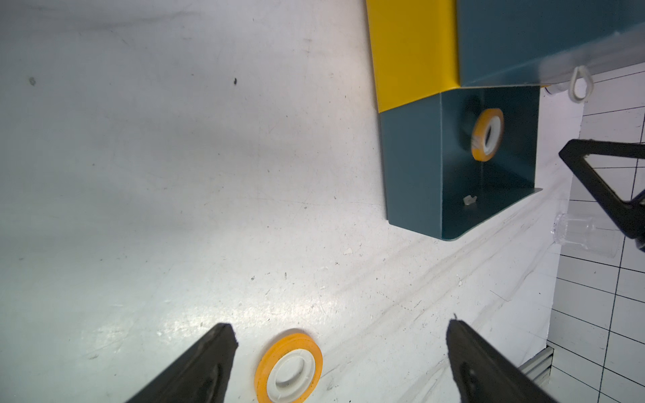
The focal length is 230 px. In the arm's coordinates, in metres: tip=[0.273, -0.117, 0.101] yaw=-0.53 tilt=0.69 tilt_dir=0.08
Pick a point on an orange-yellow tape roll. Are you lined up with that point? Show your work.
Orange-yellow tape roll: pixel (489, 125)
Spot straight below the gripper: (264, 265)
Gap right in the picture ≈ 0.230 m
Gap up in the picture ≈ 0.113 m
Picture right, in the arm's axes = (cos(yaw), sin(yaw)) = (cos(-0.53), sin(-0.53)) = (0.863, -0.506)
Picture up, in the arm's axes = (-sin(yaw), cos(yaw)) = (0.506, 0.863)
Move = gap right · picture right + gap up · picture up = 0.230 · (0.863, -0.506) + 0.113 · (0.506, 0.863) = (0.256, -0.019) m
Goal = tip + move = (0.273, -0.117) + (0.256, -0.019) = (0.529, -0.136) m
Length of the move = √(0.256² + (-0.019)²) = 0.257 m
Lined up (within 0.02 m)? 0.257 ≥ 0.02, so no
